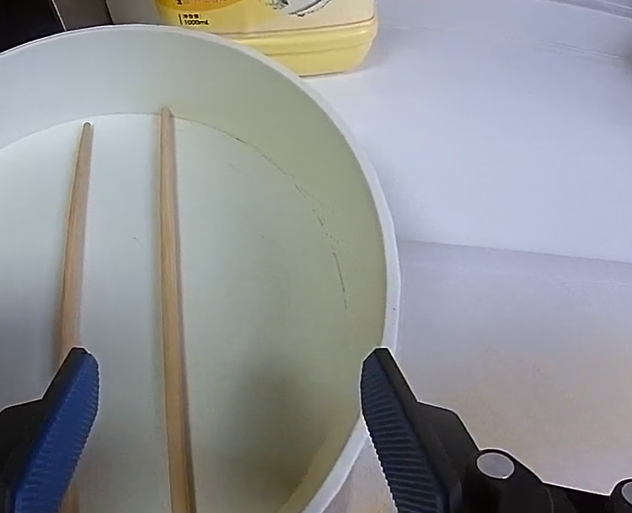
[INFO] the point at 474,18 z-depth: 35.1 centimeters
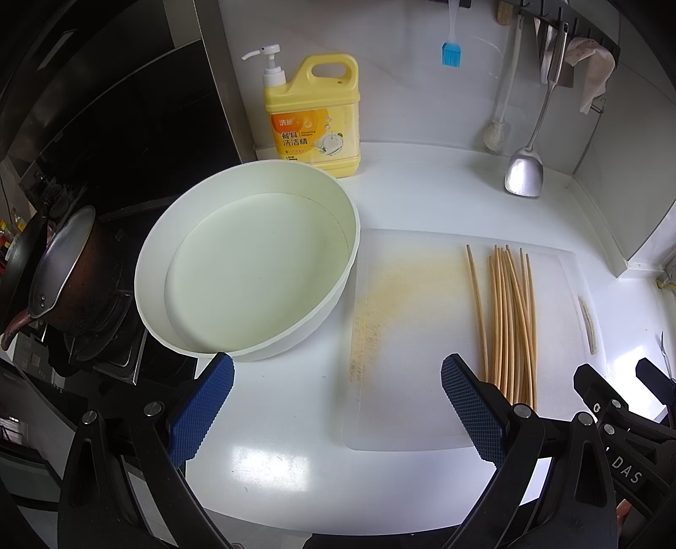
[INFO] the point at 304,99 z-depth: 29.3 centimeters
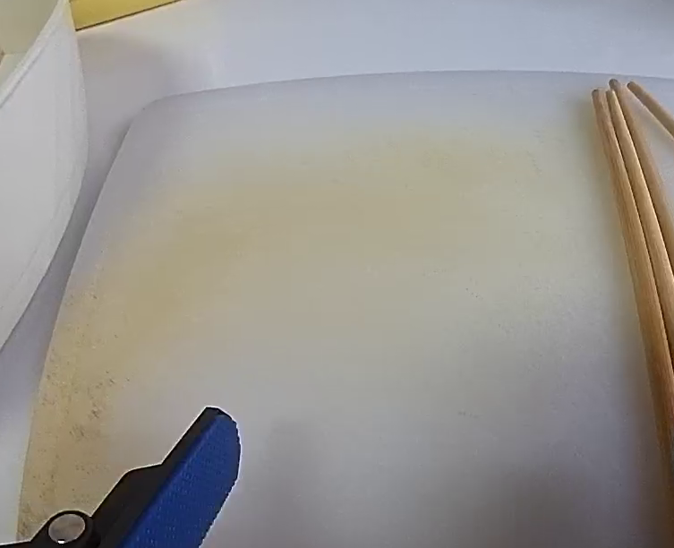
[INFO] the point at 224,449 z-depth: 10.6 centimeters
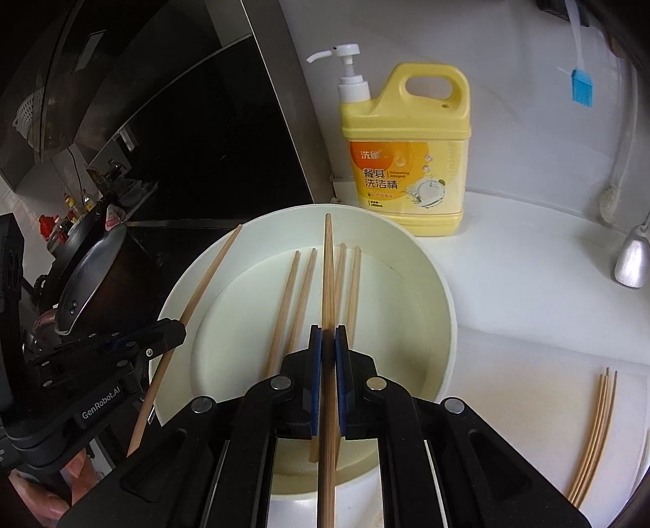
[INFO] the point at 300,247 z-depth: 31.9 centimeters
